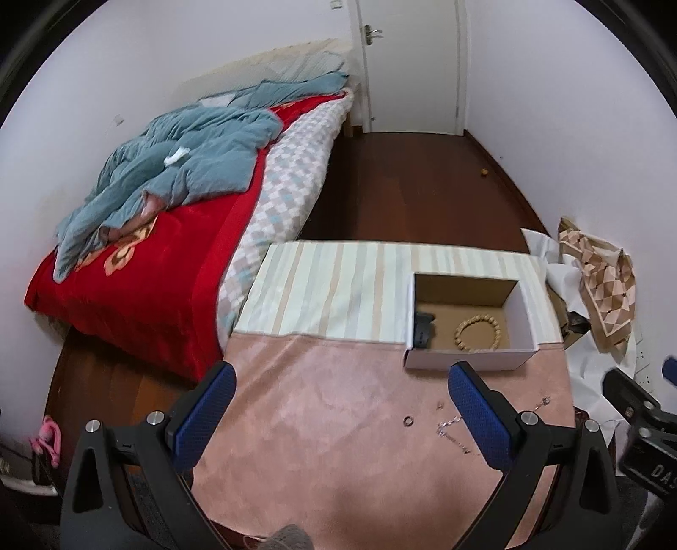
Is the camera closer to pixel (x=355, y=484) than to pixel (x=368, y=110)? Yes or no?
yes
i need the depth for pixel (x=380, y=84)
Tell me briefly.
Close to 1.66 m.
Where along the depth axis is pixel (x=260, y=89), counting from the camera? Tell me briefly.
It's roughly 1.52 m from the lens.
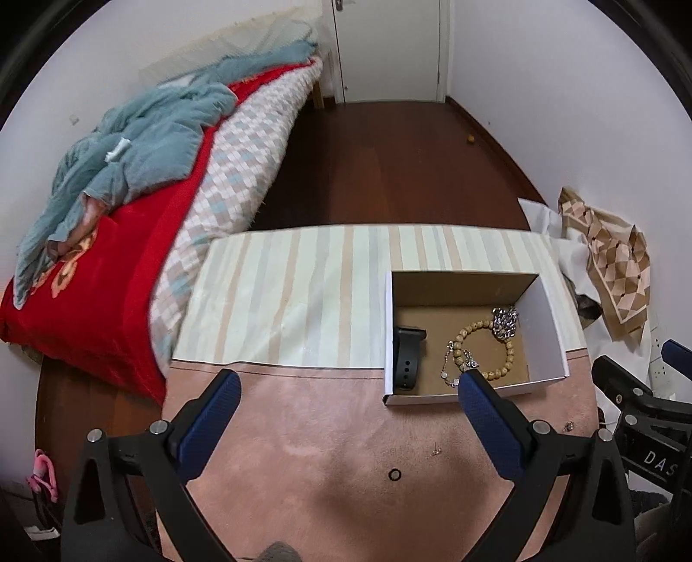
Is the camera closer to pixel (x=429, y=448) than to pixel (x=396, y=144)? Yes or no?
yes
i need the depth for pixel (x=289, y=360)
Tell me briefly.
Close to 0.29 m.
Where along the depth axis is pixel (x=390, y=204), counting from the camera? Tell me briefly.
It's roughly 1.06 m from the lens.
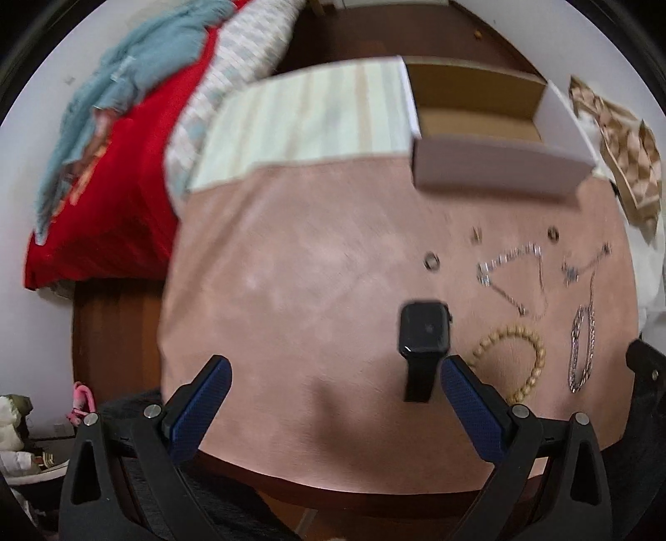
Is the camera closer to pixel (x=179, y=275) than to pixel (x=202, y=429)? Yes or no?
no
i need the depth for pixel (x=393, y=339)
Tell me briefly.
Close to 0.20 m.
Where along the depth axis is pixel (x=229, y=294), counting from the camera? Tell me briefly.
It's roughly 0.24 m from the lens.
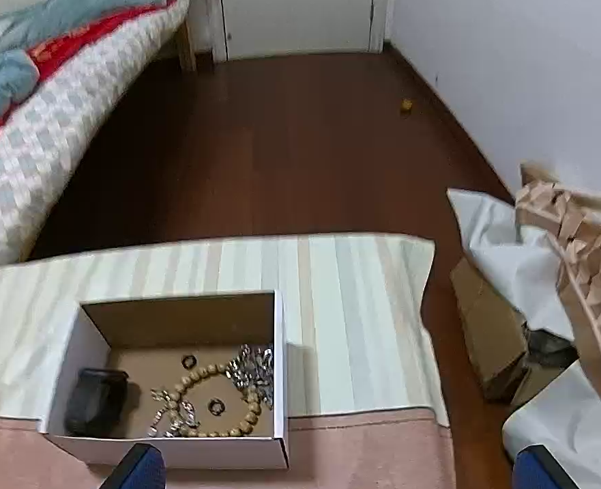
Is the camera closer to pixel (x=260, y=104) than to pixel (x=335, y=14)? Yes or no?
yes
i need the depth for pixel (x=468, y=354)
Tell me briefly.
Close to 0.76 m.
Where along the depth axis is pixel (x=378, y=70), counting from the camera? Tell me briefly.
It's roughly 2.01 m from the lens.
